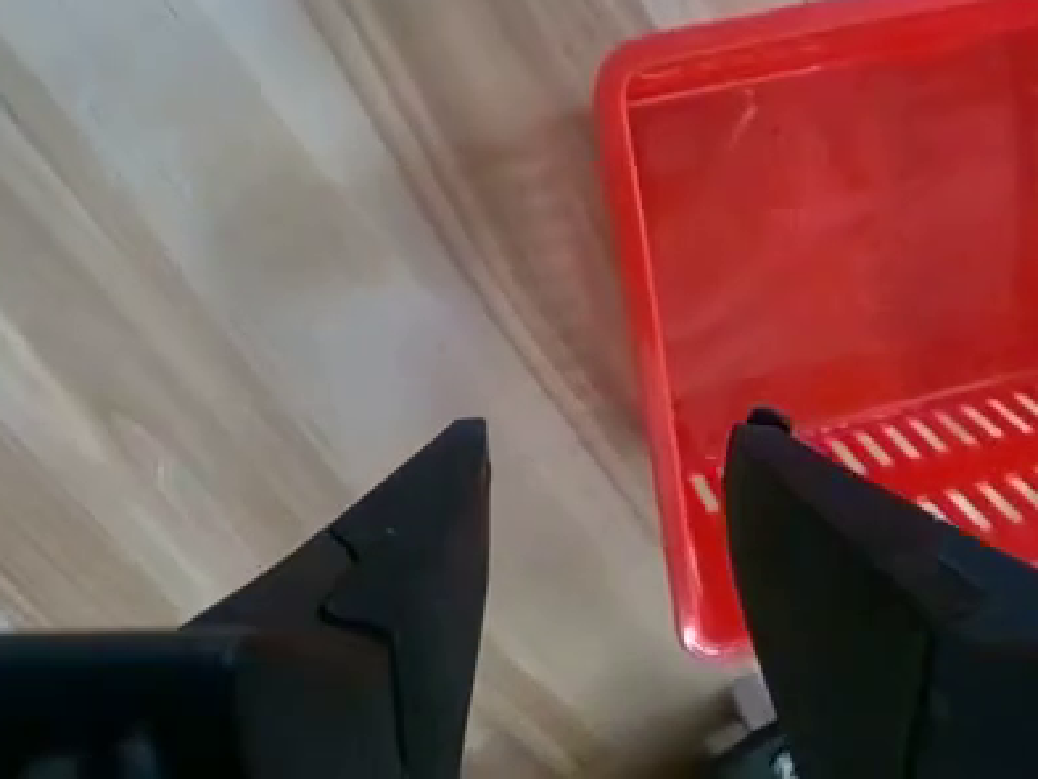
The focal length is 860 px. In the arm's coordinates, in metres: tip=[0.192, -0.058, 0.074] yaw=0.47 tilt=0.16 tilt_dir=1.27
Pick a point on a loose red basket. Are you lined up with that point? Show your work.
Loose red basket: pixel (938, 281)
Where the gripper would land: (527, 293)
Error right in the picture ≈ 0.102 m
Error up in the picture ≈ 0.001 m
Picture right, in the arm's axes = (cos(yaw), sin(yaw)) = (cos(0.47), sin(0.47)) = (0.892, 0.453)
Picture up, in the arm's axes = (-sin(yaw), cos(yaw)) = (-0.453, 0.892)
Move = error right × picture right + error up × picture up = 0.102 × (0.892, 0.453) + 0.001 × (-0.453, 0.892) = (0.091, 0.047) m
New position = tip + move = (0.192, -0.058) + (0.091, 0.047) = (0.283, -0.011) m
Distance to move = √(0.091² + 0.047²) = 0.102 m
Lined up (within 0.02 m)? 0.102 ≥ 0.02, so no
